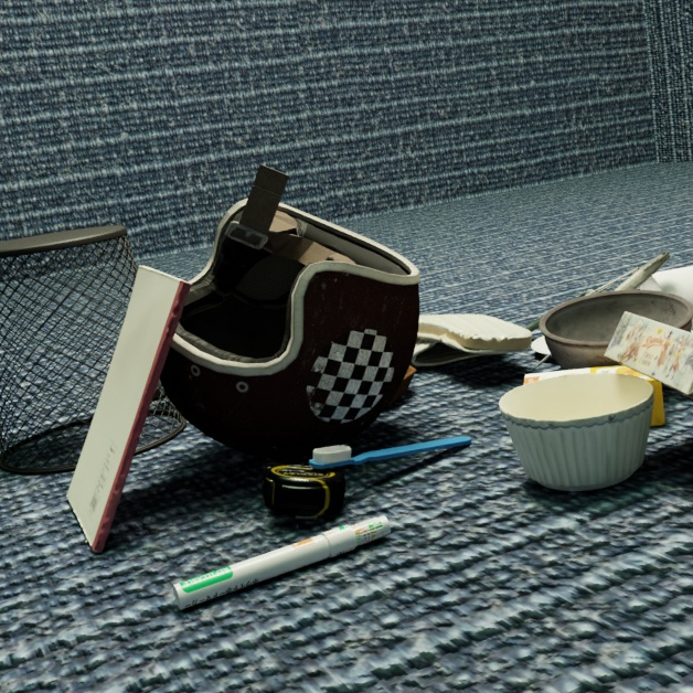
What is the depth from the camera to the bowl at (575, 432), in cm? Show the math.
Edge pixels: (498, 406), (653, 406)
Real span across the view ≈ 11.5 cm
Span in the image = 653 − 498 = 155 px
Focal length ≈ 1010 px
Depth = focal length × real span ÷ span in the image = 1010 × 11.5 ÷ 155 = 74.9 cm
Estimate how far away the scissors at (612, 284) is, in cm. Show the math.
Edge pixels: (534, 353), (665, 251)
Real span across the view ≈ 17.9 cm
Span in the image = √((665 − 534)² + (353 − 251)²) = 166 px
Depth = focal length × real span ÷ span in the image = 1010 × 17.9 ÷ 166 = 108.9 cm
